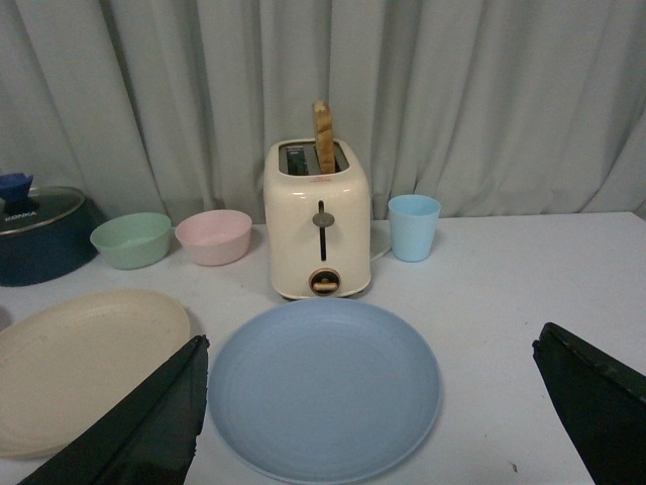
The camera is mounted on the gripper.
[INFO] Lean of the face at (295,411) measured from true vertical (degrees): 89
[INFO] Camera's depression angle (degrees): 29
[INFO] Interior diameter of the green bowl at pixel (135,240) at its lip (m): 0.106
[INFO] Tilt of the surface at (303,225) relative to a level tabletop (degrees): 89
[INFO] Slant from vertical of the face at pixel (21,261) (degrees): 7
